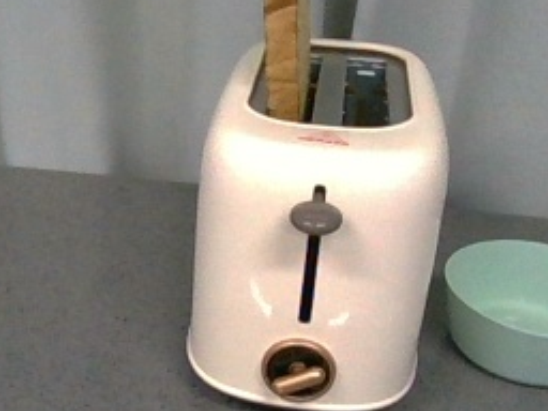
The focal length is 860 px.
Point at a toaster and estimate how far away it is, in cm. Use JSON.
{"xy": [317, 208], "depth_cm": 39.0}
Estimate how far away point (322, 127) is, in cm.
42.4
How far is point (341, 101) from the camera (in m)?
0.477
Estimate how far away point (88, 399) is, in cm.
50.1
